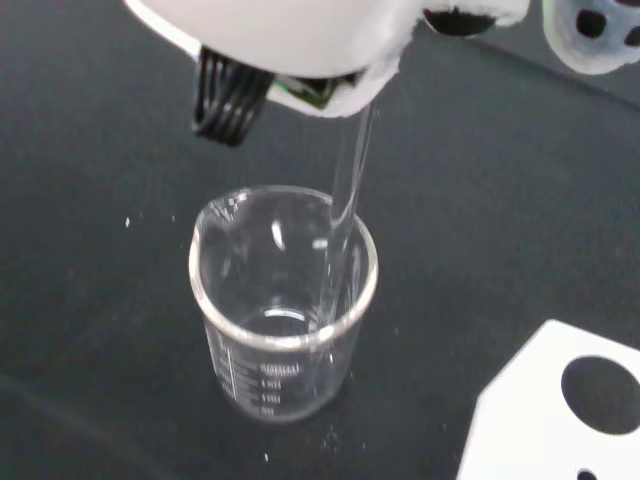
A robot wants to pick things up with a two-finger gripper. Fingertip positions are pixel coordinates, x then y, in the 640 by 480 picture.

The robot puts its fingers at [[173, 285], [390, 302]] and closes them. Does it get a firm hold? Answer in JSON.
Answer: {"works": true}

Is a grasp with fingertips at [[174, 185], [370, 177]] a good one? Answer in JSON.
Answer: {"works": false, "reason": "misses"}

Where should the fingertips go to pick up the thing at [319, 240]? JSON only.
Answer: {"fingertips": [[170, 293], [392, 297]]}

